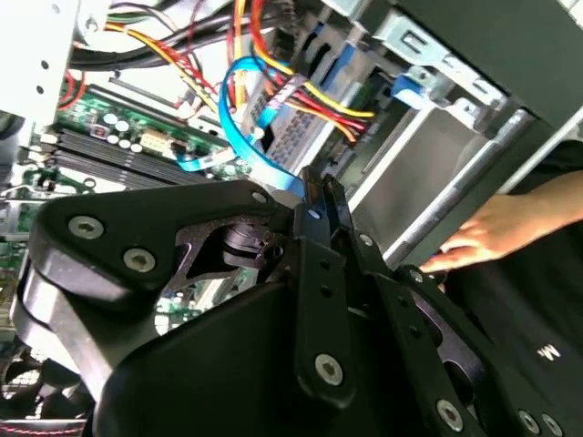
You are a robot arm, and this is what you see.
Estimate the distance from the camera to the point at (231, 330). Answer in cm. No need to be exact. 7 cm.
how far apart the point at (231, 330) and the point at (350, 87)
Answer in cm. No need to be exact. They're about 14 cm apart.
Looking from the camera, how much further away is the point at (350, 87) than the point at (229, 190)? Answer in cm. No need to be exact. The gap is 7 cm.
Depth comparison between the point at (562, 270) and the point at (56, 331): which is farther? The point at (562, 270) is more distant.
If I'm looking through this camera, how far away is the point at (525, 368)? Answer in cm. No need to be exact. Close to 60 cm.
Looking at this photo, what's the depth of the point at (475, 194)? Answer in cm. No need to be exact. Looks like 21 cm.
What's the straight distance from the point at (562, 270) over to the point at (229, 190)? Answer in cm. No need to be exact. Looks like 64 cm.
